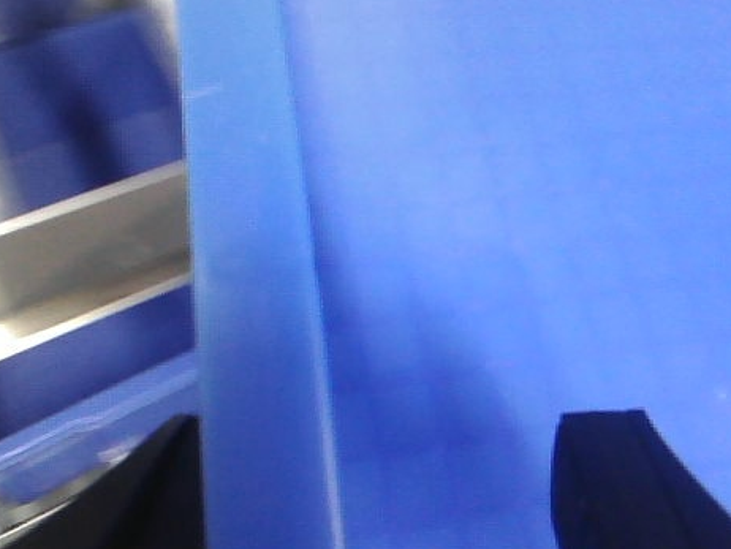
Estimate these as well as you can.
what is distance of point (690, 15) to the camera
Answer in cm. Close to 33.1 cm.
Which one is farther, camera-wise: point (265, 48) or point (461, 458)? It's point (461, 458).
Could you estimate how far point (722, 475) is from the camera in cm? 24.8 cm or so.
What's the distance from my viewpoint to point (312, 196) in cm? Around 29.6 cm.
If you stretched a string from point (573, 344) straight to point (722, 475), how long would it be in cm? Best guess: 6.1 cm.
